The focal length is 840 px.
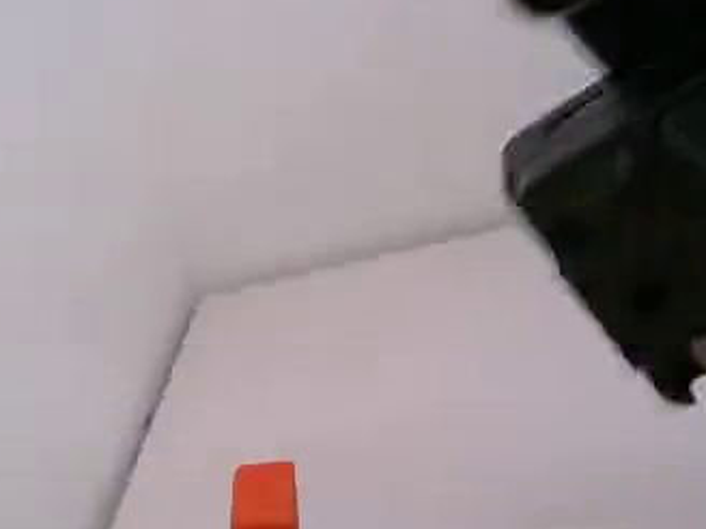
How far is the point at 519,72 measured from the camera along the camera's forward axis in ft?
2.944

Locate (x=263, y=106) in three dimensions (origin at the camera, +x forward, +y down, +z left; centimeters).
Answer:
(93.0, -17.5, 10.0)

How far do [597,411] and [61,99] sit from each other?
1.864 ft

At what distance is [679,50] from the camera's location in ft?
0.480

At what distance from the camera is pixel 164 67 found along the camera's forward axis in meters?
0.914

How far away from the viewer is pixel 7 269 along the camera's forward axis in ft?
2.118

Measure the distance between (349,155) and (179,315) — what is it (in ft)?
0.875

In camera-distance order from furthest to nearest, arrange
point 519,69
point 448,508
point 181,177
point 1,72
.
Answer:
1. point 181,177
2. point 519,69
3. point 1,72
4. point 448,508

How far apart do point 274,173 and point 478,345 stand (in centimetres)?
33.1

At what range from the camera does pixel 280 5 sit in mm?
878

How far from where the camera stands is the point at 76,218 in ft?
2.549

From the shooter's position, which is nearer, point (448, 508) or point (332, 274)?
point (448, 508)

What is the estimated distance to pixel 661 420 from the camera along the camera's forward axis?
24.43 inches

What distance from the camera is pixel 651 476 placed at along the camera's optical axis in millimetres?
574

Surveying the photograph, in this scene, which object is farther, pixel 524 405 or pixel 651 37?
pixel 524 405

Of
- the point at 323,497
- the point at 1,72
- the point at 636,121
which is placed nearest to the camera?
the point at 636,121

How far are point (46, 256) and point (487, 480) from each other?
407mm

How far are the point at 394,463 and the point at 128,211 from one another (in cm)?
41.9

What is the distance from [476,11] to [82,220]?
448 mm

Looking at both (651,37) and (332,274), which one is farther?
(332,274)

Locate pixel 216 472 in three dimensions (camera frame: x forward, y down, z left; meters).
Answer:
(0.711, 0.178, 0.118)

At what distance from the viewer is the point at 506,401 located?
2.266 feet

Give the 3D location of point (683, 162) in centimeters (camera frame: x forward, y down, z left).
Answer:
(12.6, -1.5, -4.8)
